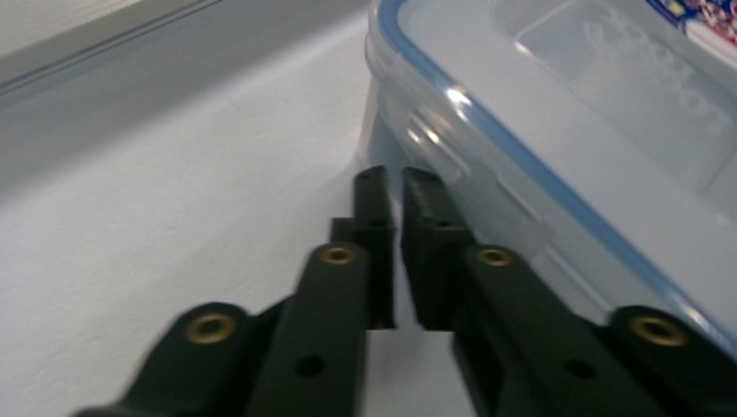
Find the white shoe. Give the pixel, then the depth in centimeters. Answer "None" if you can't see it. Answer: None
